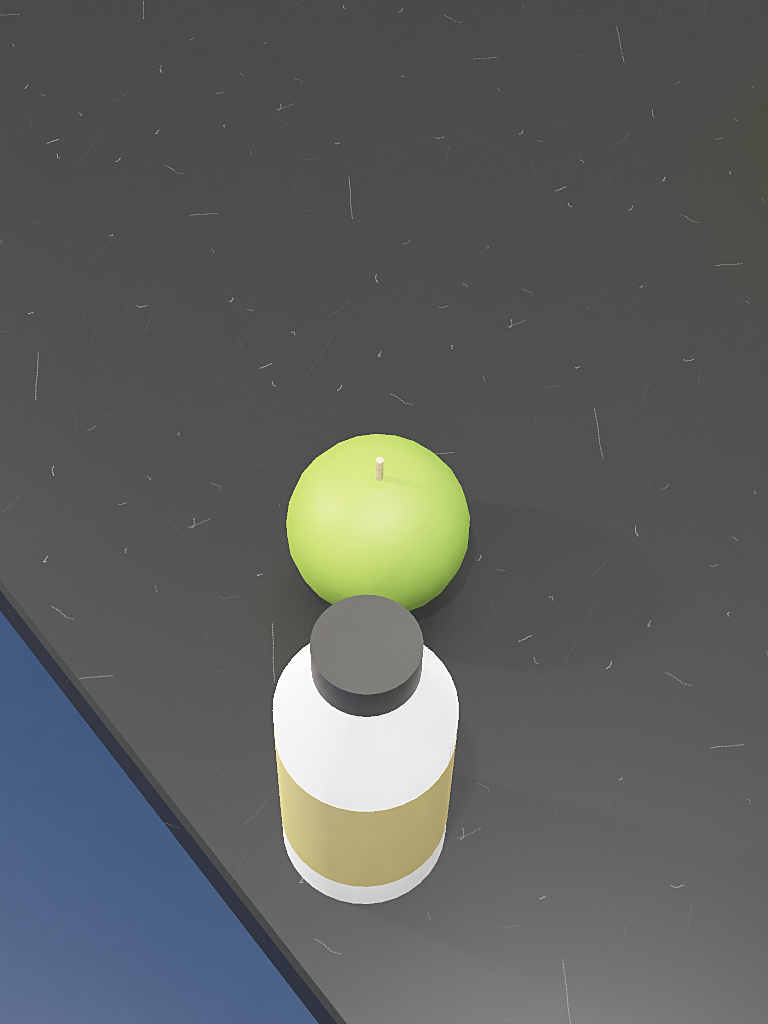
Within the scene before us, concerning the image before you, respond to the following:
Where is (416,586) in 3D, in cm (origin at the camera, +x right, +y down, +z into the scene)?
(1.1, 2.4, 56.3)

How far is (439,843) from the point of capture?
53.7 centimetres

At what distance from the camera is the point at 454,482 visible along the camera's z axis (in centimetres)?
57.3

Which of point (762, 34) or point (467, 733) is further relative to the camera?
point (762, 34)

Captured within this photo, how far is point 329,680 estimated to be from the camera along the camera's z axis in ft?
1.462

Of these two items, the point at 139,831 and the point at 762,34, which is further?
the point at 139,831

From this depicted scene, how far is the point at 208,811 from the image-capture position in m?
0.556

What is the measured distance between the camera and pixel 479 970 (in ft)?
1.733

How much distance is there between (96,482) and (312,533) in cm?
10.6

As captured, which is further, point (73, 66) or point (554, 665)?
point (73, 66)

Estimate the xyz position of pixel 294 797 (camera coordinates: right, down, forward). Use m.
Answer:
(-0.026, 0.082, 0.494)

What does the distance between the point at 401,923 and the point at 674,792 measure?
100mm

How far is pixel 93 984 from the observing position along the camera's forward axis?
4.128 feet

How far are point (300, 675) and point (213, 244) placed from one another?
0.885ft

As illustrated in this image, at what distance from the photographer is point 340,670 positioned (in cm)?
44.7

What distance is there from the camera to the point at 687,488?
0.628 meters
